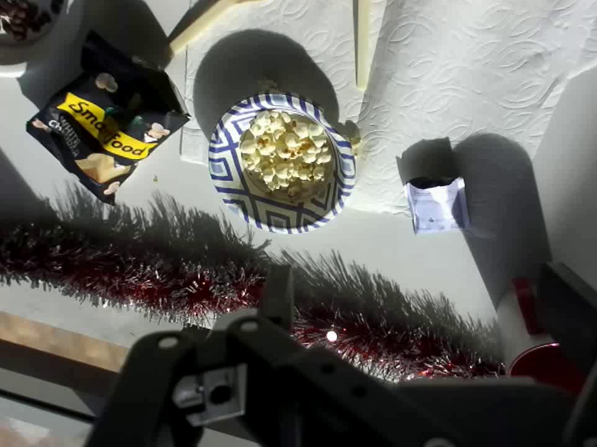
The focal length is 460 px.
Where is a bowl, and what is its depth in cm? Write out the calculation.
Pixel: (279, 215)
Endpoints: (223, 115), (339, 212)
Apparent size = √((339 - 223)² + (212 - 115)²) = 151 px
Physical size ≈ 14.9 cm
Distance from the camera = focal length × physical size / apparent size = 460 × 14.9 / 151 = 45.4 cm
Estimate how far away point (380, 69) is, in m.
0.44
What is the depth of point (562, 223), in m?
0.48
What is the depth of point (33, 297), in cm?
64.1
